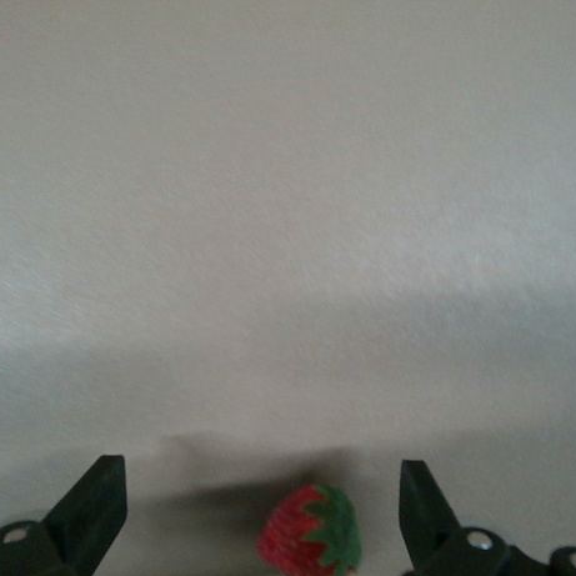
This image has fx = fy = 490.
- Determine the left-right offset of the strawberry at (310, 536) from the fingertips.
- That's 0.6 in right.
